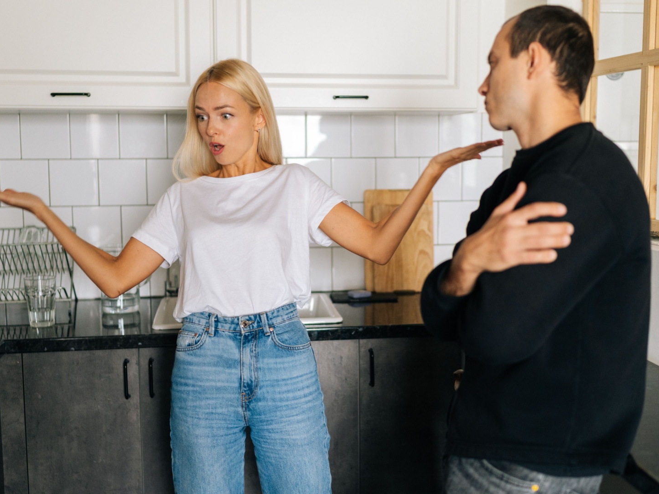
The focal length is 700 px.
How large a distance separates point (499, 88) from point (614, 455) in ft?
1.92

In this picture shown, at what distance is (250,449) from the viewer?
7.25 ft

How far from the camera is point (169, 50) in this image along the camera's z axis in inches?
89.7

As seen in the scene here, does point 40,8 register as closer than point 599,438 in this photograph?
No

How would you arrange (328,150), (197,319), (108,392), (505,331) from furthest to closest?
(328,150), (108,392), (197,319), (505,331)

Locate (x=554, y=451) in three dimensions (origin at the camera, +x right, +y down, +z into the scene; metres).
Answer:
(0.33, 0.30, 1.03)

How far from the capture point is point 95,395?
7.13 feet

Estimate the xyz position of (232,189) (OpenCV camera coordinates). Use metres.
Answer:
(-0.25, -0.15, 1.82)

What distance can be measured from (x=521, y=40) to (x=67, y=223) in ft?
6.69

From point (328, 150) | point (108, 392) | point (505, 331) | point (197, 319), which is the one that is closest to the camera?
point (505, 331)

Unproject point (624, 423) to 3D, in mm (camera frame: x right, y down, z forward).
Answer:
(443, 266, 1033)

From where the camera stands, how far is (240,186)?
5.96 ft

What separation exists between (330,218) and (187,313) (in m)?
0.43

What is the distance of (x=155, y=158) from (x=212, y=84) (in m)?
0.93

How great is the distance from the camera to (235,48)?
7.53 feet

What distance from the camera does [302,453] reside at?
1719 millimetres

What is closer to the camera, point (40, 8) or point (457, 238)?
point (40, 8)

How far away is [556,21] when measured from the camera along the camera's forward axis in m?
1.03

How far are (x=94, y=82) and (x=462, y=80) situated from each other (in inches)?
47.2

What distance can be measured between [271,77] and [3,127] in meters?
1.04

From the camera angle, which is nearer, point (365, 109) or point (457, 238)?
point (365, 109)

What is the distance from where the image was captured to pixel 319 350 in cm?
220

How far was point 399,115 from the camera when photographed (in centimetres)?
272
